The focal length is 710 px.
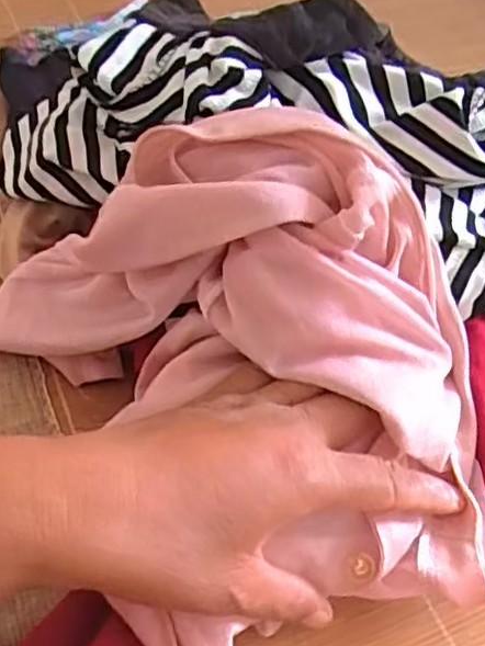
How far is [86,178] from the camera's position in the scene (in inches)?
15.15

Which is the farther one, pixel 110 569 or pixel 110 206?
pixel 110 206

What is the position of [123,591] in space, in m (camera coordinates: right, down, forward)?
(-0.039, 0.089, 0.235)

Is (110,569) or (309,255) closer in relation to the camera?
(110,569)

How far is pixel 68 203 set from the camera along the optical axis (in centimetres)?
39.8

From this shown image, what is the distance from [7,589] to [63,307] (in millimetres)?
169

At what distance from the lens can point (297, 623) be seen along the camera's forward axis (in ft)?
0.929

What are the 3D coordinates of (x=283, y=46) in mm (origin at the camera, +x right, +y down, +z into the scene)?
(20, -133, 344)

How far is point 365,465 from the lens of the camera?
0.886ft

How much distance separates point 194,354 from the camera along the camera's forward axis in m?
0.318

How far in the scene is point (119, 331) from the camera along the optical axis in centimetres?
33.8

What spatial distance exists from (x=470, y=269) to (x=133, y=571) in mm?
206

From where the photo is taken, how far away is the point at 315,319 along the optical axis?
28.7 cm

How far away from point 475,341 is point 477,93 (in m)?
0.117

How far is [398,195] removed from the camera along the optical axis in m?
0.285

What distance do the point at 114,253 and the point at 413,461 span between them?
158 mm

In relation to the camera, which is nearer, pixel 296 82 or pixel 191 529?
pixel 191 529

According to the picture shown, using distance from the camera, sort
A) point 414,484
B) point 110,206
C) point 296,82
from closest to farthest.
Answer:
point 414,484 < point 110,206 < point 296,82

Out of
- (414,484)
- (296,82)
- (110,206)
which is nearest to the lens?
(414,484)

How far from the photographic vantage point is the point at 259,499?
24.4 cm

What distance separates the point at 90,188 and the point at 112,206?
3.47 inches

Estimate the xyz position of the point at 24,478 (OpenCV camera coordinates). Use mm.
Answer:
(-70, 51, 233)

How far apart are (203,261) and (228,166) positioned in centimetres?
4.2
